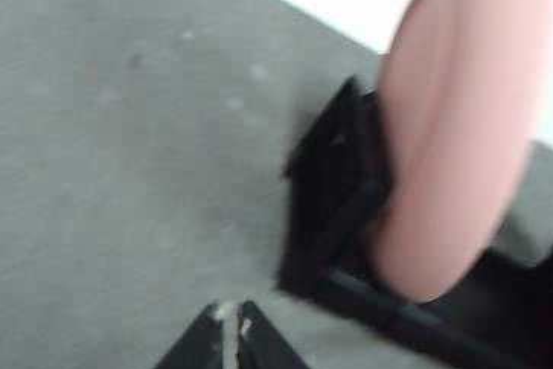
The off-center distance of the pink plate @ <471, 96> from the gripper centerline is 0.10 metres right.
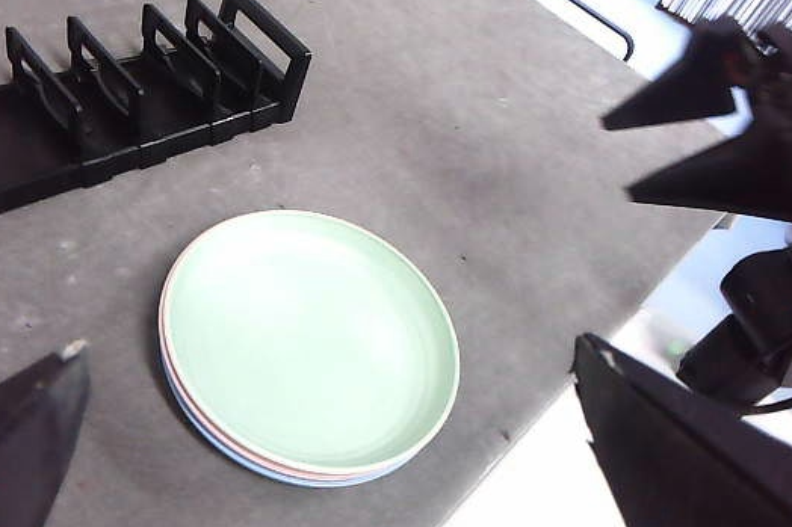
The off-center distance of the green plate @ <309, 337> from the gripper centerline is 0.02 metres left.
